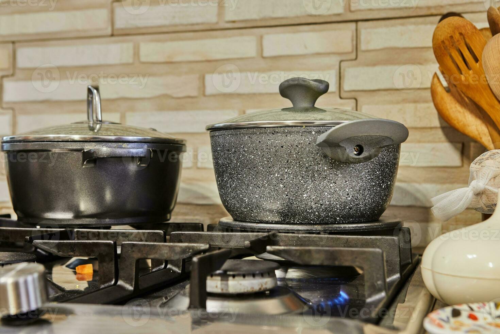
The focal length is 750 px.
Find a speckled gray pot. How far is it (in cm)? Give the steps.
Position in the image: (298, 178)
Opposite edges: (214, 166), (391, 193)
Size in pixels = √((391 − 214)² + (193 − 166)²) = 179 px
True size ≈ 18.8 cm
Depth = focal length × true size / size in pixels = 750 × 18.8 / 179 = 78.8 cm
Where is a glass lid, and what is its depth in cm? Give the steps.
Position in the image: (296, 112)
Opposite edges: (206, 127), (373, 117)
Size in pixels = √((373 − 206)² + (127 − 117)²) = 167 px
True size ≈ 17.9 cm
Depth = focal length × true size / size in pixels = 750 × 17.9 / 167 = 80.4 cm
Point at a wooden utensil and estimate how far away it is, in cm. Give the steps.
Position in the image: (462, 112)
Opposite edges: (430, 84), (492, 142)
Size in pixels = √((492 − 430)² + (142 − 84)²) = 85 px
True size ≈ 10.5 cm
Depth = focal length × true size / size in pixels = 750 × 10.5 / 85 = 92.6 cm
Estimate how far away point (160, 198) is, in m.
0.904
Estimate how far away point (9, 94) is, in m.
1.155
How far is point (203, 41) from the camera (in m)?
1.071
